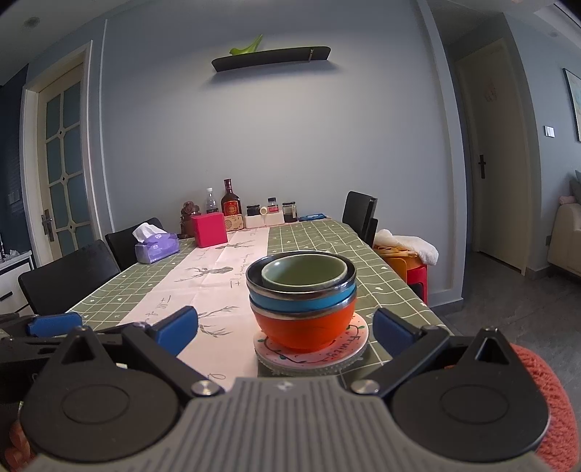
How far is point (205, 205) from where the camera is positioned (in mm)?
1397

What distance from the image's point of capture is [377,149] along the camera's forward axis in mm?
1352

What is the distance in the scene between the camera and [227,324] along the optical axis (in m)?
0.437

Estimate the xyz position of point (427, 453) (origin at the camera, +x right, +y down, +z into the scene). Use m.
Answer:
(0.025, 0.038, 0.033)

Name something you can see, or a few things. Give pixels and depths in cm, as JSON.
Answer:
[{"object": "blue bowl", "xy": [300, 304], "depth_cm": 27.0}, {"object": "green bowl", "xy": [303, 271], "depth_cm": 34.1}, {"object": "orange bowl", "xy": [303, 327], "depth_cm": 27.7}]

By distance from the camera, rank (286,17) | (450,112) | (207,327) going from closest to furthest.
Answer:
1. (207,327)
2. (286,17)
3. (450,112)

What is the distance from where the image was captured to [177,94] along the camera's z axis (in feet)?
4.088

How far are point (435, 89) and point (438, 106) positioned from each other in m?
0.117

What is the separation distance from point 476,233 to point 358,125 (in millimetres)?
2128

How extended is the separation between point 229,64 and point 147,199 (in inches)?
34.00

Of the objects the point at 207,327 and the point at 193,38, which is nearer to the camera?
the point at 207,327

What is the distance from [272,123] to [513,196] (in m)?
2.218

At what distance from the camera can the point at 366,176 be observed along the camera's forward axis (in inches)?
54.61

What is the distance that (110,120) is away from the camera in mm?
1262

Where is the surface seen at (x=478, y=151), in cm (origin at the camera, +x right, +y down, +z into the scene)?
(200.8, -97.9, 221.9)

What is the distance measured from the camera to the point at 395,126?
1.319 m

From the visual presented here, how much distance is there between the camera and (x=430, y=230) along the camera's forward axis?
1.466 meters

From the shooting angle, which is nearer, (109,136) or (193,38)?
(193,38)
